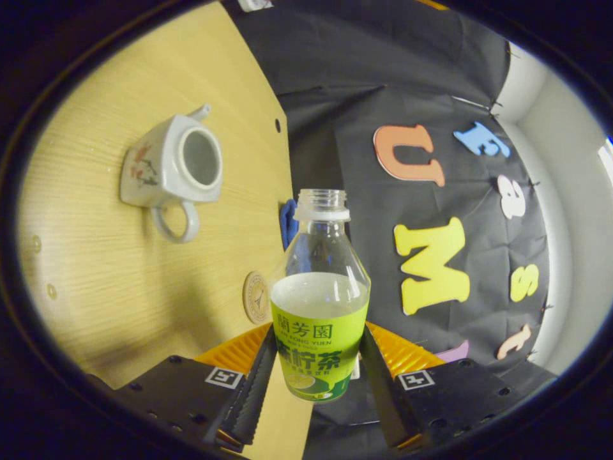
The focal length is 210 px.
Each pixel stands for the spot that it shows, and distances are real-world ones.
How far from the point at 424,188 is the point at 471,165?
1.132 ft

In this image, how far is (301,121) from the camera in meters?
0.742

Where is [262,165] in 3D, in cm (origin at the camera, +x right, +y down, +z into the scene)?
(-11.0, -17.7, 46.9)

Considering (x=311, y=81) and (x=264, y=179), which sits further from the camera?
(x=311, y=81)

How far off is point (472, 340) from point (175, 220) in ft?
3.389

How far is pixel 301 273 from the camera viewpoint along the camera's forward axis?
110 millimetres

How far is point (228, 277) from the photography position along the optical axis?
0.898 feet

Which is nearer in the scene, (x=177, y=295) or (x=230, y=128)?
(x=177, y=295)

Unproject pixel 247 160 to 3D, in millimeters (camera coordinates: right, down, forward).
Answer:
(-126, -166, 394)

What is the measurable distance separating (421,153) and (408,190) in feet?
0.724

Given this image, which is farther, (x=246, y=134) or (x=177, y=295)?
(x=246, y=134)

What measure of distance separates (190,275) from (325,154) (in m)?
0.669

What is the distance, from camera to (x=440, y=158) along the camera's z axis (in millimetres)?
685

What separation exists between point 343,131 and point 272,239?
576 mm

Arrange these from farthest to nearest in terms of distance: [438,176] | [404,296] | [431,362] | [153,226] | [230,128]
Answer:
[438,176]
[404,296]
[230,128]
[153,226]
[431,362]

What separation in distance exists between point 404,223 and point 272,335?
0.654 m

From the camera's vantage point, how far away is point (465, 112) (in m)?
0.714

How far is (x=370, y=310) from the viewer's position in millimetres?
608

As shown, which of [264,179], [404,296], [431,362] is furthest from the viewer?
[404,296]

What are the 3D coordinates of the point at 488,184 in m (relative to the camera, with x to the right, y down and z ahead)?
(0.843, -0.251, 0.642)

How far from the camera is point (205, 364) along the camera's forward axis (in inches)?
2.76

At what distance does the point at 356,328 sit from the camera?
0.105m

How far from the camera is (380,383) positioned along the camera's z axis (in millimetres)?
69
